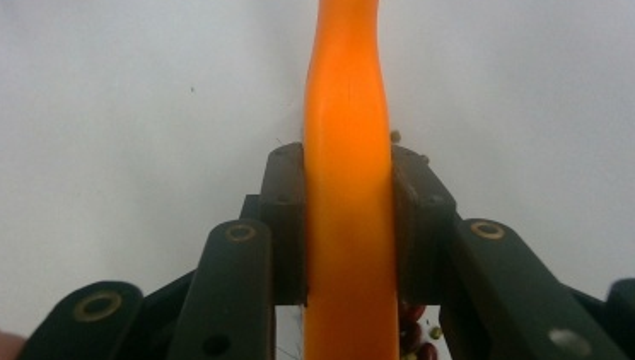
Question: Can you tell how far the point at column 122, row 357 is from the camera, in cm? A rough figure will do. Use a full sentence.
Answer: The distance between the lens and the point at column 122, row 357 is 5 cm.

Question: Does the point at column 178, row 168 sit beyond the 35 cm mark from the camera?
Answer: No

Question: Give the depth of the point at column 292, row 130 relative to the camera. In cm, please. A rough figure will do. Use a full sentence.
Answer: The estimated depth of the point at column 292, row 130 from the camera is 16 cm.

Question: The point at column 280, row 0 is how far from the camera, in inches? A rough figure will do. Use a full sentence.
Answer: Looking through the camera, the point at column 280, row 0 is about 7 in away.

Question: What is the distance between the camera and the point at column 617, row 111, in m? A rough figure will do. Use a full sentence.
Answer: The range from the camera to the point at column 617, row 111 is 0.15 m.

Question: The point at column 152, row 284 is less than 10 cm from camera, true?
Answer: No

